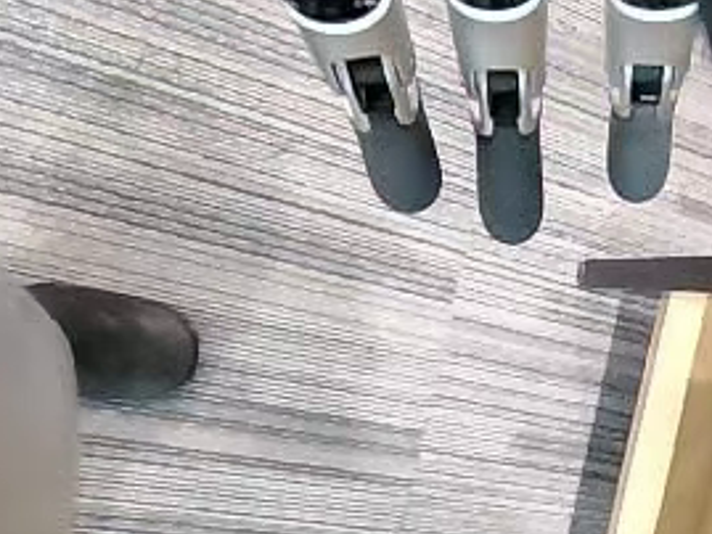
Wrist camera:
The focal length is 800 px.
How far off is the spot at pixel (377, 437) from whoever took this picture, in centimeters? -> 59.3 cm
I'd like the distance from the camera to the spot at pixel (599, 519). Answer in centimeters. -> 62.9 cm
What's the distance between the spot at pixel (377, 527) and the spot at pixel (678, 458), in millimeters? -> 229 mm
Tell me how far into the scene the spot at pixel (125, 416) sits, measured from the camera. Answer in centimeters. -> 56.3 cm
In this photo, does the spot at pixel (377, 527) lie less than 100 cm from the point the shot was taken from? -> yes
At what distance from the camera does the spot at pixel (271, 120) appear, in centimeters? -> 57.9 cm
